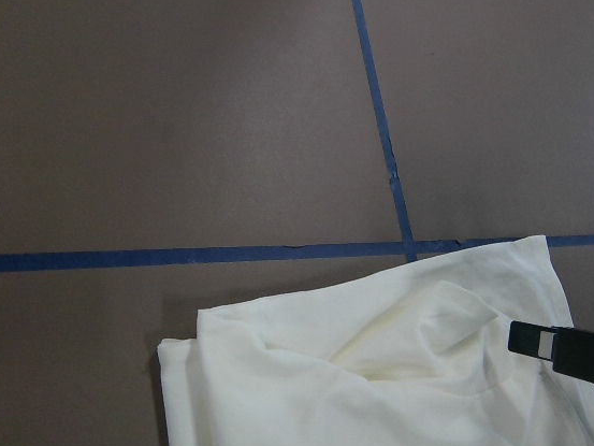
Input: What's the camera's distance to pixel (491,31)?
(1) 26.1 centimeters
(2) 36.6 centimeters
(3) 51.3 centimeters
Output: (3) 51.3 centimeters
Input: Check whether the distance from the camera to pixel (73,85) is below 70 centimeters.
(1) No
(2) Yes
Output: (2) Yes
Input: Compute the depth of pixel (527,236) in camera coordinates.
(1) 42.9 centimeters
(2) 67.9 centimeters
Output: (1) 42.9 centimeters
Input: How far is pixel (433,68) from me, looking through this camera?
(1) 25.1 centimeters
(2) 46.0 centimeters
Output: (2) 46.0 centimeters
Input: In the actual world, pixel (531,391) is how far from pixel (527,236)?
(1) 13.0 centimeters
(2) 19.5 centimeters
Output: (1) 13.0 centimeters
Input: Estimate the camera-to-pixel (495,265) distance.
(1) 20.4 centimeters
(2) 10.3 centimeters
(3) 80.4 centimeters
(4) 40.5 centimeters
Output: (4) 40.5 centimeters
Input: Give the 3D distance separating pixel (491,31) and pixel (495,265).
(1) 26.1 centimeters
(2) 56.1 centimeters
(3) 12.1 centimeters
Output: (1) 26.1 centimeters
